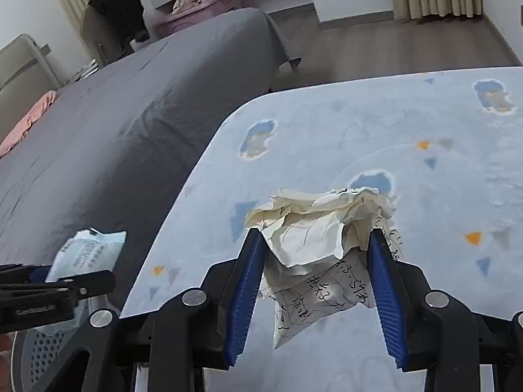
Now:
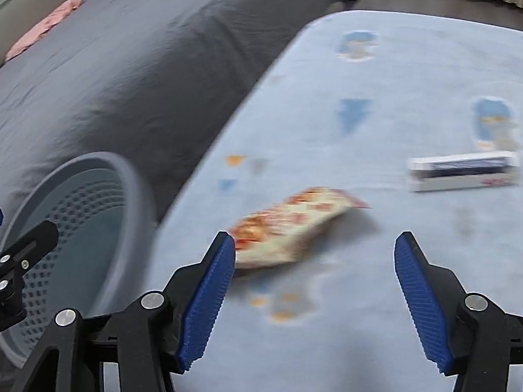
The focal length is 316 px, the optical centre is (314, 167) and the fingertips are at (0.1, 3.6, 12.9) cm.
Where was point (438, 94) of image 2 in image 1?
[318, 182]
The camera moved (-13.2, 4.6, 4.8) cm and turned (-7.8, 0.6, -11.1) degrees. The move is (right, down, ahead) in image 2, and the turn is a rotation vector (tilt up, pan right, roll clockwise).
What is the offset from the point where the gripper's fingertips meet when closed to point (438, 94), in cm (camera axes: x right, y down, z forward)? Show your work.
Same point in image 1: (318, 182)
Lens distortion: too large to triangulate
Depth ≈ 31.2 cm
Right of the camera ≈ 13.2 cm
Down from the camera ≈ -7.8 cm
From the fingertips = (right, down, depth) − fingertips = (13.2, -7.8, 31.2) − (0.1, 3.6, 12.9) = (13.1, -11.4, 18.3) cm
Between the fingers? no
